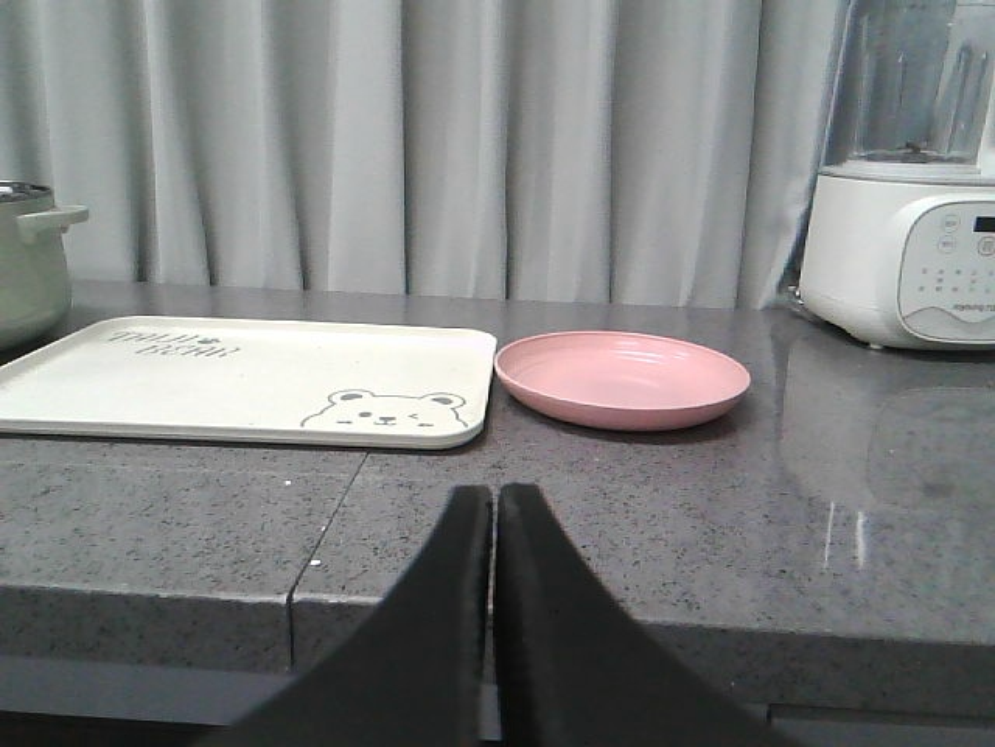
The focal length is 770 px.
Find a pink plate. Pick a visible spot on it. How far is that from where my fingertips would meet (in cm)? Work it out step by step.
Where the fingertips would meet: pixel (495, 544), depth ≈ 12.0 cm
Pink plate: pixel (599, 380), depth ≈ 64.2 cm
Ahead = object depth - fingertip depth = 64.2 - 12.0 = 52.2 cm
Right of the fingertips ≈ 8.7 cm
Down from the fingertips ≈ -0.6 cm
Total distance = sqrt(ahead^2 + right^2 + down^2) = sqrt(52.2^2 + 8.7^2 + (-0.6)^2) = 52.9 cm
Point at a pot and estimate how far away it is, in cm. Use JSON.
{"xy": [33, 224], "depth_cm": 64.5}
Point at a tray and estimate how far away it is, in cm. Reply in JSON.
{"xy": [146, 377], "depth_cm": 62.3}
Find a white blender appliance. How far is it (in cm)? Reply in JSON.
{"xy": [899, 245], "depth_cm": 71.9}
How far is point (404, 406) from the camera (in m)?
0.575
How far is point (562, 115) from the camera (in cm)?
91.9
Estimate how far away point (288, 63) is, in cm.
91.2
